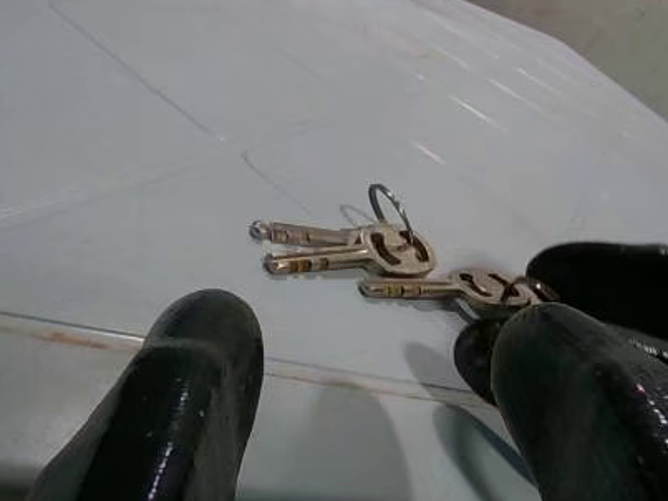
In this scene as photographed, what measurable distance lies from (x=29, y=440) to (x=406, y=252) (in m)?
0.121

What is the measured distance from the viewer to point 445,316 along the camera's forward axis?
7.20 inches

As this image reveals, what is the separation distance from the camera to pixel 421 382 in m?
0.154

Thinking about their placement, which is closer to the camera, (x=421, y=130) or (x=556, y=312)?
(x=556, y=312)

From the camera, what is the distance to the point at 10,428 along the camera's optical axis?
0.333ft

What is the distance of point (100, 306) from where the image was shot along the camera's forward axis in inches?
5.24

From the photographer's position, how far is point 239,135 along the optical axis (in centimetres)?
23.1

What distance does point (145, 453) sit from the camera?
63 mm

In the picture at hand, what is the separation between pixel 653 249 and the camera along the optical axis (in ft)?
0.634

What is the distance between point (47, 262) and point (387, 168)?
151mm

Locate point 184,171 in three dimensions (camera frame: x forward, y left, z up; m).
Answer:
(0.193, 0.042, 0.022)

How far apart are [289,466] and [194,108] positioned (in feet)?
0.498

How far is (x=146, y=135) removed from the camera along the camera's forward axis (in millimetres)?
203

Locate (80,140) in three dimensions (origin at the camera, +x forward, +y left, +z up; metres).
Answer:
(0.185, 0.069, 0.030)

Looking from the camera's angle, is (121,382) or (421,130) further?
(421,130)

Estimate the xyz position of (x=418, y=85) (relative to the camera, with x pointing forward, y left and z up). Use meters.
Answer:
(0.398, -0.050, 0.097)

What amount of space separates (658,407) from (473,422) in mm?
84

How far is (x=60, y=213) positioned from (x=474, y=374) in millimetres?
103

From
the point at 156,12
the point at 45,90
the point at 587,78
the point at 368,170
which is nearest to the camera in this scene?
the point at 45,90

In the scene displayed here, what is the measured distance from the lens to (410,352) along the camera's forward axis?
16.2 cm

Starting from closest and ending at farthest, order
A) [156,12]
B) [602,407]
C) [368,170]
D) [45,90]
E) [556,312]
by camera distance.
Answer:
[602,407] < [556,312] < [45,90] < [368,170] < [156,12]

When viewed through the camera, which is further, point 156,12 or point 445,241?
point 156,12
